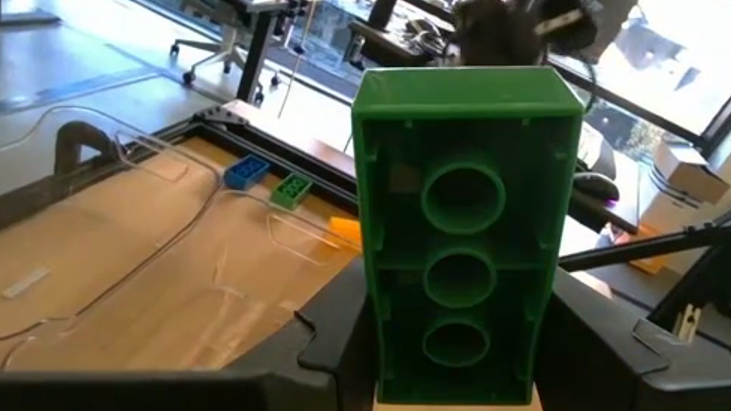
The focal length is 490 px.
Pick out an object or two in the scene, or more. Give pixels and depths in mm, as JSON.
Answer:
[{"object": "held green block", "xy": [465, 230], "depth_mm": 74}]

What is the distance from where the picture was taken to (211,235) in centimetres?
56.5

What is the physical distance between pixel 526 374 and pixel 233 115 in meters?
0.75

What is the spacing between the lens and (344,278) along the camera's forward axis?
0.304 ft

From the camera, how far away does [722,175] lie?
282.3 cm

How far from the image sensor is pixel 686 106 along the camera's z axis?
121.54 inches

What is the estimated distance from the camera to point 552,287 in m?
0.08

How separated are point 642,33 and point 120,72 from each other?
3214mm

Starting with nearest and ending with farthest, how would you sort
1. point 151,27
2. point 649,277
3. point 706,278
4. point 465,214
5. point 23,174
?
1. point 465,214
2. point 23,174
3. point 706,278
4. point 649,277
5. point 151,27

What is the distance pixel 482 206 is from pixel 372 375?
1.53 inches

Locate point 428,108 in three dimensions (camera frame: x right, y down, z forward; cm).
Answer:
(0.9, -1.4, 6.8)

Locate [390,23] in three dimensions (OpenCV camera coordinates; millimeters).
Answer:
(67, -468, 1228)

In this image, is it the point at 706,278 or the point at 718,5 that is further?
the point at 718,5

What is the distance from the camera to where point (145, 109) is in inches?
99.59

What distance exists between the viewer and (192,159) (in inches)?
26.67

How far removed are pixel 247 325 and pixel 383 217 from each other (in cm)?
42.8

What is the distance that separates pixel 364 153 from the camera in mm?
73

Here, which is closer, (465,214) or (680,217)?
(465,214)
